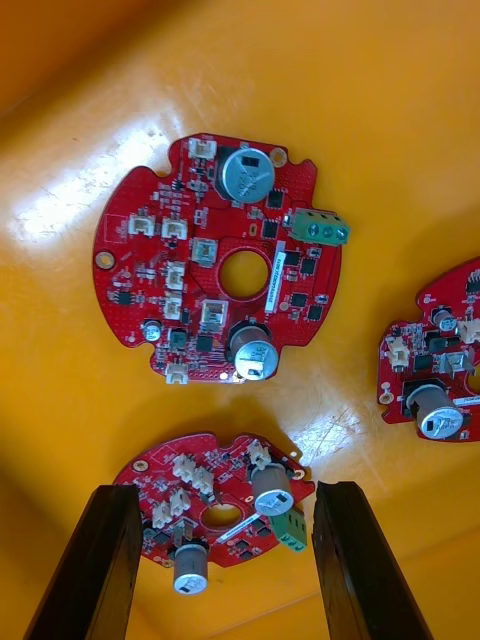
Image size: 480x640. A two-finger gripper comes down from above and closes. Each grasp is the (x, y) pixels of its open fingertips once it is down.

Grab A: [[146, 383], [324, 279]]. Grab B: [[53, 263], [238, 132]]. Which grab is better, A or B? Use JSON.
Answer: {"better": "A", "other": "slips"}

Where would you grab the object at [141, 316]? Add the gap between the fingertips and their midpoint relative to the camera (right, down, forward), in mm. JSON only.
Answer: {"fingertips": [[228, 397], [319, 186]], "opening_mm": 90, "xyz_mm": [15, -4, 151]}

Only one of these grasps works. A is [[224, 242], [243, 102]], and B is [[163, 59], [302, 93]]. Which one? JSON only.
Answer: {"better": "A", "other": "misses"}

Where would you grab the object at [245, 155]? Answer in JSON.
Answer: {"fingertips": [[235, 233], [248, 115]]}

